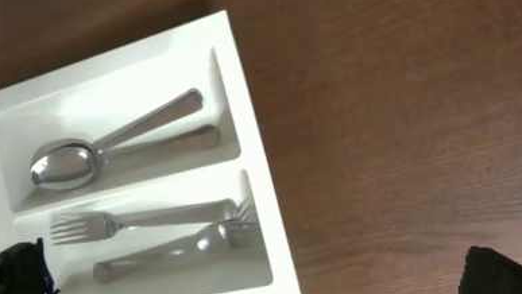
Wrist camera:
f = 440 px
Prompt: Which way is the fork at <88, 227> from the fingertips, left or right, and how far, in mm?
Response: 162 millimetres to the left

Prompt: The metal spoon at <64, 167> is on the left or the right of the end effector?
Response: Left

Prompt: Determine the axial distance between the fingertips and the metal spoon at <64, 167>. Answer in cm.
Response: 28.7 centimetres

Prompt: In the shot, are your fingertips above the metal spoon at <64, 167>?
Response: No

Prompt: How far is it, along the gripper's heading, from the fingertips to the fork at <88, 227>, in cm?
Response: 26.9 centimetres

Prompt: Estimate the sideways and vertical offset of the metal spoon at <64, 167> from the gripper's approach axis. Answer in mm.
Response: 183 millimetres to the left; 159 millimetres down

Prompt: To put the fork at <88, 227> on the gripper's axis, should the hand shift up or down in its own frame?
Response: Down

